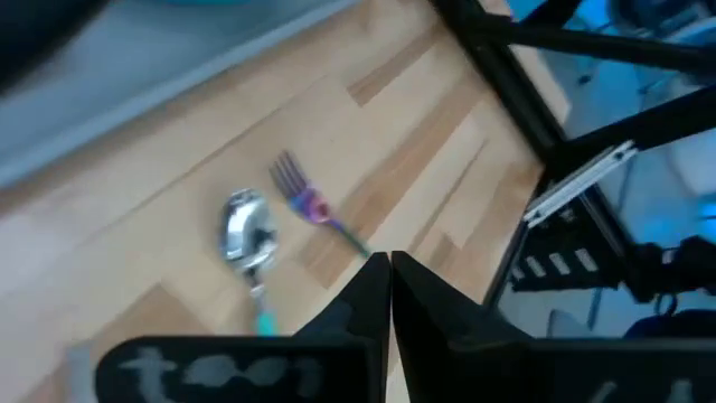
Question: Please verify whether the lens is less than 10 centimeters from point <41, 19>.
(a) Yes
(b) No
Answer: (b) No

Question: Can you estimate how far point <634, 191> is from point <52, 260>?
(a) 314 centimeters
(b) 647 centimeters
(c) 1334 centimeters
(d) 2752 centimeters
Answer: (a) 314 centimeters

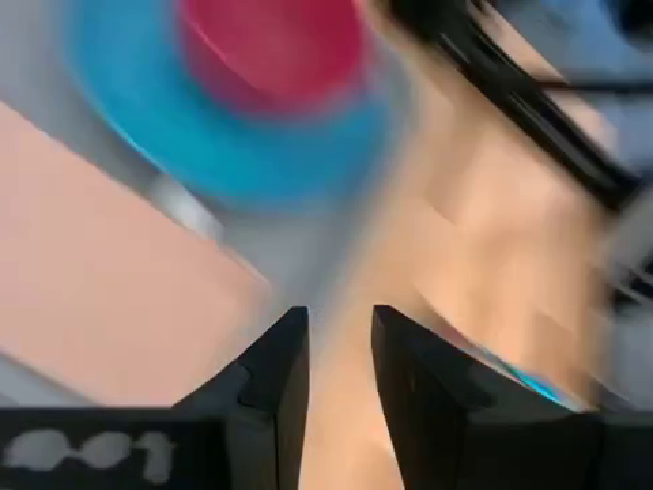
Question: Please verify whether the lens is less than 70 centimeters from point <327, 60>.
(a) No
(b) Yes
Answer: (b) Yes

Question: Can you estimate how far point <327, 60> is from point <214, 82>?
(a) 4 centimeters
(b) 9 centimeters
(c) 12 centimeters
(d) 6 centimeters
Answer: (b) 9 centimeters

